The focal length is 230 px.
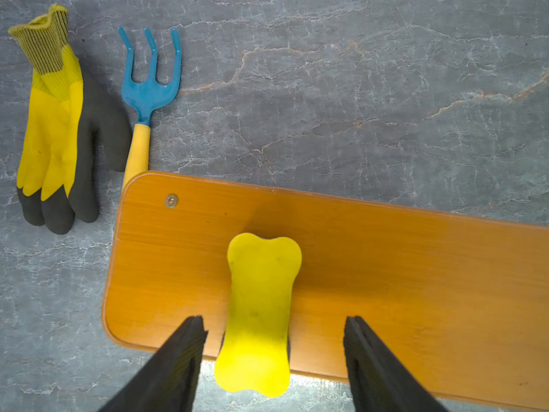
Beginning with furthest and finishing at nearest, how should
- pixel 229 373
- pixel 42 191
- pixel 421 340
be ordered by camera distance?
pixel 42 191 → pixel 421 340 → pixel 229 373

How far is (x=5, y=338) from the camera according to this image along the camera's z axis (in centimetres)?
27.1

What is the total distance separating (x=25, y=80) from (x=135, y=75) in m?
0.147

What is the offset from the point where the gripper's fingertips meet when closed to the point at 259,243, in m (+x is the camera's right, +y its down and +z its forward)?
(-0.007, -0.030, 0.023)

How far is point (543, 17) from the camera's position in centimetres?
30.9

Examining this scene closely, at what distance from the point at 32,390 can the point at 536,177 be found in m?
0.651

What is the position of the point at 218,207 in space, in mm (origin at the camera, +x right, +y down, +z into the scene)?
(-34, 1, 141)

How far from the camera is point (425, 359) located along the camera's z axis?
0.136m

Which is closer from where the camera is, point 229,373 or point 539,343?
point 229,373

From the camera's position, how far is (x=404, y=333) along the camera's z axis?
0.448 feet

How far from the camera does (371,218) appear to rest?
0.141m

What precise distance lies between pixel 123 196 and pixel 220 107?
0.190 metres

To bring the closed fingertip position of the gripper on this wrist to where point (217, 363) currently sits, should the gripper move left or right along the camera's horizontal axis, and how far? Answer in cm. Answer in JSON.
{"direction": "left", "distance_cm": 2.8}

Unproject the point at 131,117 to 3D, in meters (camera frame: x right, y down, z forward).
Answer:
(-0.182, -0.106, 0.290)

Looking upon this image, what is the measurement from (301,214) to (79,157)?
27.1cm

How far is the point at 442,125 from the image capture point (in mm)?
295

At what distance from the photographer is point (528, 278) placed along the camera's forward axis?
0.140 m

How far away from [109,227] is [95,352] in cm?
13.5

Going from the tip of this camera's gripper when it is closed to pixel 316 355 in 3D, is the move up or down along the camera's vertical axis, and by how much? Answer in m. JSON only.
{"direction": "down", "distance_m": 0.032}

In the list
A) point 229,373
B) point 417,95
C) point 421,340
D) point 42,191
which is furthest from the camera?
point 417,95

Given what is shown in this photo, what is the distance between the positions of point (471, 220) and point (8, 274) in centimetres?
46.6

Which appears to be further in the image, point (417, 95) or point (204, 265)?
point (417, 95)

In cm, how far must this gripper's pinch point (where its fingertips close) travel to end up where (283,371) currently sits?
3.3

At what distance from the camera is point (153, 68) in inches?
11.54

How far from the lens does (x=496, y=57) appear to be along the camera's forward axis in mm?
303

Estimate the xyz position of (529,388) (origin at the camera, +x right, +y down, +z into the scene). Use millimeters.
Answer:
(145, 97, 135)

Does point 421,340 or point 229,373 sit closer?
point 229,373
